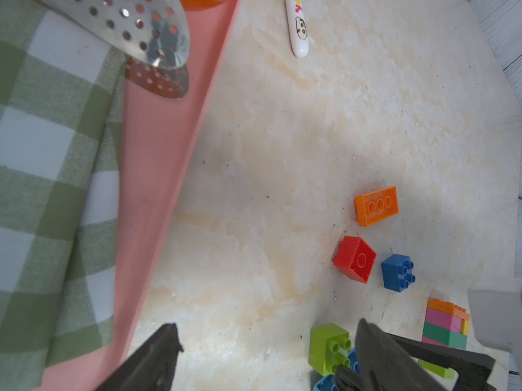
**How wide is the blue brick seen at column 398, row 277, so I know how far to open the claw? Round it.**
3 centimeters

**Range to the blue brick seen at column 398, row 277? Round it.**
25 centimeters

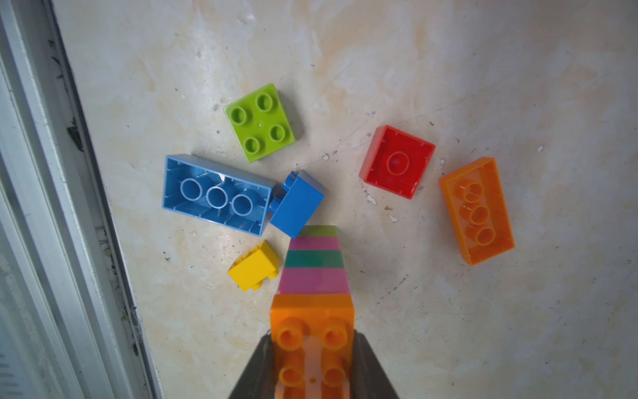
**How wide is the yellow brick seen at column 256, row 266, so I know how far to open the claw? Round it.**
2 centimeters

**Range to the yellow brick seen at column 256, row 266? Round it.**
16 centimeters

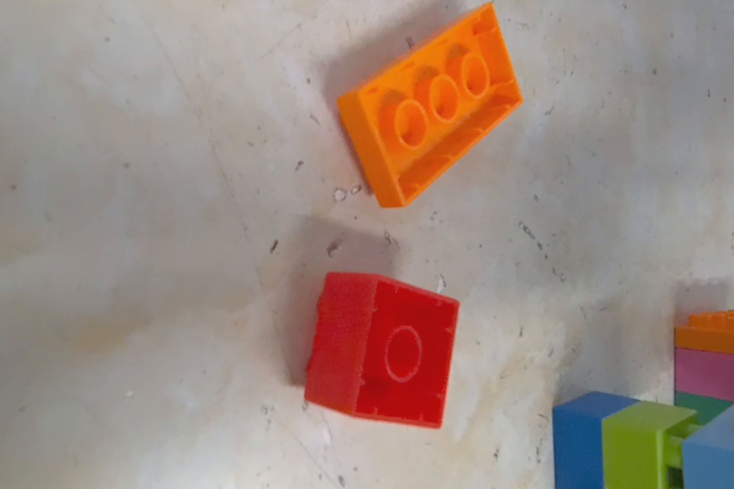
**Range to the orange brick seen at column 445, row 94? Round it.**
18 centimeters

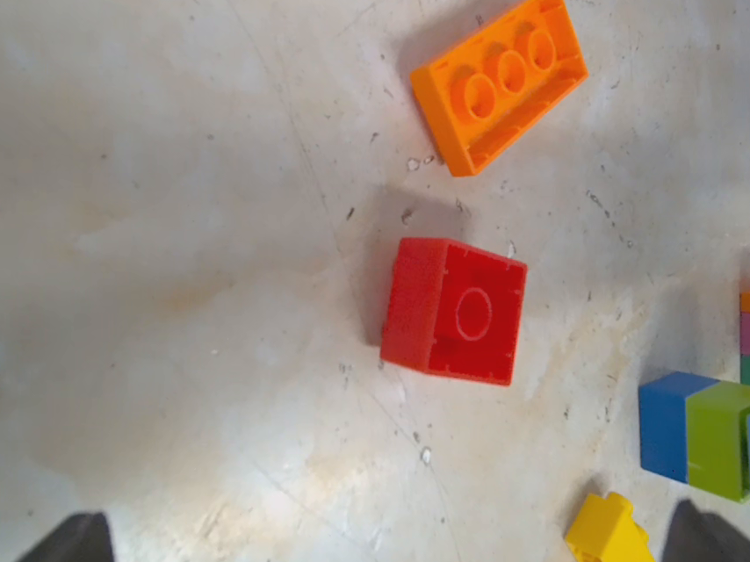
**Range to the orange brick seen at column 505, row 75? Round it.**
18 centimeters

